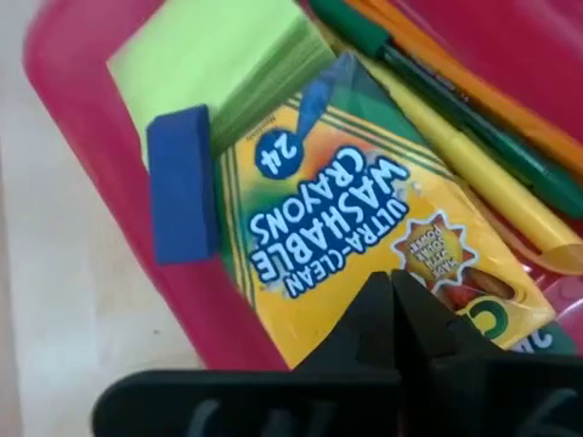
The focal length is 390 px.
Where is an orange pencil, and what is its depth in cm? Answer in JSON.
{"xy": [533, 121], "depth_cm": 13.5}
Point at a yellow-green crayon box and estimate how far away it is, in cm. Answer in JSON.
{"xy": [363, 231], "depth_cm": 12.1}
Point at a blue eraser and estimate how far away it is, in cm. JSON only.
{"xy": [181, 182], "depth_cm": 12.6}
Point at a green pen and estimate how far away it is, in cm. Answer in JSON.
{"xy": [473, 121], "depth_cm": 13.6}
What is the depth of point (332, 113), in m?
0.13
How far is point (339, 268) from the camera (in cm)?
12.2
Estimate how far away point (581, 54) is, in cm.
14.0
